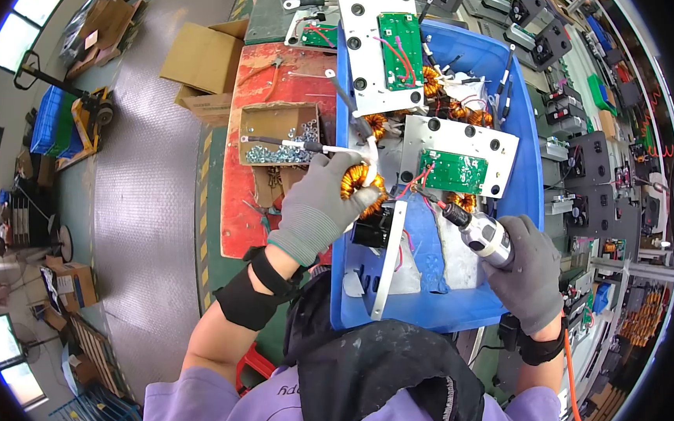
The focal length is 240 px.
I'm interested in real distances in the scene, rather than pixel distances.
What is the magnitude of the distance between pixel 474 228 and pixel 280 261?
202 mm

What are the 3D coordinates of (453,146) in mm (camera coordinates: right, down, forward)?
(238, -126, 433)

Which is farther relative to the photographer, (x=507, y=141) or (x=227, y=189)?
(x=227, y=189)

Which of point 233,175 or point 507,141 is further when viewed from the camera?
point 233,175

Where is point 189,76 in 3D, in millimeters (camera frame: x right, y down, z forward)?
(-576, -528, 700)

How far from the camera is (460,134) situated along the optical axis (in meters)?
0.421

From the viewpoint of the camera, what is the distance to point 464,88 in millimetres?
457

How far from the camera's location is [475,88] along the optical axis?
468 millimetres

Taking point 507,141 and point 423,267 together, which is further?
point 423,267

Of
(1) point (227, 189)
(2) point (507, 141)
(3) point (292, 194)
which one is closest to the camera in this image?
(3) point (292, 194)

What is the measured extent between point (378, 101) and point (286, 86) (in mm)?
269

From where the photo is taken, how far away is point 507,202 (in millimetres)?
463

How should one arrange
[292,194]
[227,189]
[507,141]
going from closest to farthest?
1. [292,194]
2. [507,141]
3. [227,189]

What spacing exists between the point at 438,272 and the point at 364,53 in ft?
1.682

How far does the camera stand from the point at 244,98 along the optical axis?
0.553 m

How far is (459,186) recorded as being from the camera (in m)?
0.466

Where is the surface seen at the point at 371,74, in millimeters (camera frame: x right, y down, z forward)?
(67, -253, 393)

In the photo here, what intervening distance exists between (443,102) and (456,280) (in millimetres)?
433

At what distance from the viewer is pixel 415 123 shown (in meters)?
0.437

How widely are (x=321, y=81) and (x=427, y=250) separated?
503mm

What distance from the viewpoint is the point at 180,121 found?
1310 millimetres

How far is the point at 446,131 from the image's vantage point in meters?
0.427

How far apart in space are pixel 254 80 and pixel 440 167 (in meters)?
0.517
